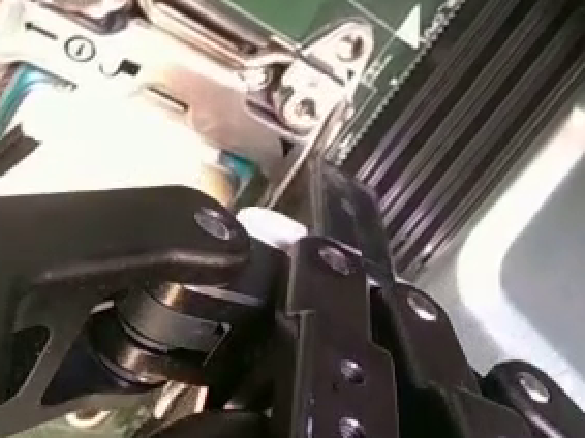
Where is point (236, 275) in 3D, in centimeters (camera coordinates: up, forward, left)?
(-0.8, 10.9, 0.7)

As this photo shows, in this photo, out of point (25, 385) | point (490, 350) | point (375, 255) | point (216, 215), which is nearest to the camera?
point (25, 385)

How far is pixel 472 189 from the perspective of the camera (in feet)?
0.59

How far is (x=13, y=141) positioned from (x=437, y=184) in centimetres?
8.9

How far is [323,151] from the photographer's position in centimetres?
15.5

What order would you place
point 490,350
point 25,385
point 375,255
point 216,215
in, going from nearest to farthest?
point 25,385, point 216,215, point 375,255, point 490,350

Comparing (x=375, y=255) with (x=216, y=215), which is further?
(x=375, y=255)

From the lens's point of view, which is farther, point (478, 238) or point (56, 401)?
point (478, 238)

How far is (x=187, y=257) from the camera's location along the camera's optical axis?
10.1 centimetres

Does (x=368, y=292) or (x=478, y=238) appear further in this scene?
(x=478, y=238)

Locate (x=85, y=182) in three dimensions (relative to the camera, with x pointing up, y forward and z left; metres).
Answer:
(0.006, 0.133, 0.033)

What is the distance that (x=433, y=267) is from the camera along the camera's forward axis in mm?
195

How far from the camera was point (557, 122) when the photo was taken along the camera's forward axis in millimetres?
188

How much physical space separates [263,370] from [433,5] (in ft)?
0.27

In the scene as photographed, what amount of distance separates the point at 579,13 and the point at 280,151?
0.07 m

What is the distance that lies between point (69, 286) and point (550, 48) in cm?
11.3

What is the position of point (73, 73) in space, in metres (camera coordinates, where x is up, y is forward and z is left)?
(0.021, 0.119, 0.032)

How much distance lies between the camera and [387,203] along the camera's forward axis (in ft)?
0.56

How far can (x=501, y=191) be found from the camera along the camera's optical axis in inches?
7.56

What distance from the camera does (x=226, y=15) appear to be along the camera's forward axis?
130 mm

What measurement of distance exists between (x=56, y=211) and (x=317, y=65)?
0.06 meters

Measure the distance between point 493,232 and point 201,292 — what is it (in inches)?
4.22

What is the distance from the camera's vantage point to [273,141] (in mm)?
143
